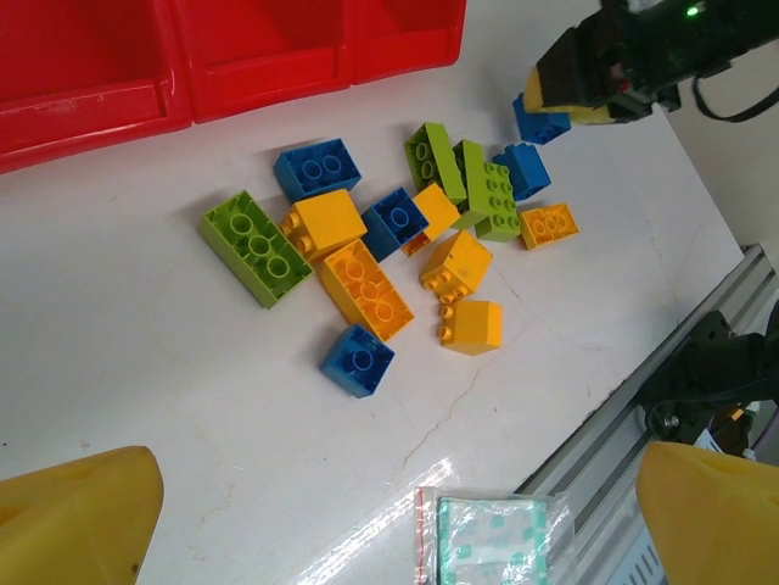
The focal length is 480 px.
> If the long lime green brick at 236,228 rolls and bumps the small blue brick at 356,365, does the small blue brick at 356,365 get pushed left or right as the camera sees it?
Right
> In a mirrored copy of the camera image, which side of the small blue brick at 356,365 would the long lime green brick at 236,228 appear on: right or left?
Right
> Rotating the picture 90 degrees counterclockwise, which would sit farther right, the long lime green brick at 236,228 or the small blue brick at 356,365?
The small blue brick
